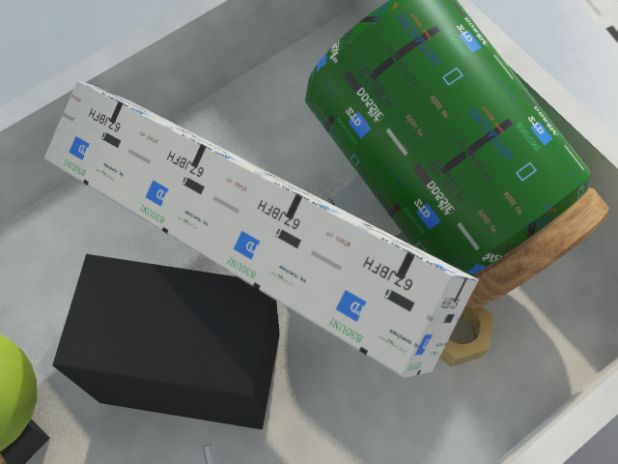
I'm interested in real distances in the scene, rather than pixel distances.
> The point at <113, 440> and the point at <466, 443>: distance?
It's about 0.183 metres.
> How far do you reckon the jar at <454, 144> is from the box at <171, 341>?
About 0.149 metres, straight-line.
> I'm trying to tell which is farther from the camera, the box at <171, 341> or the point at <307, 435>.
The point at <307, 435>, by depth.
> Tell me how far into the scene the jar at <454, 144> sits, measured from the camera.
Roughly 0.321 metres.
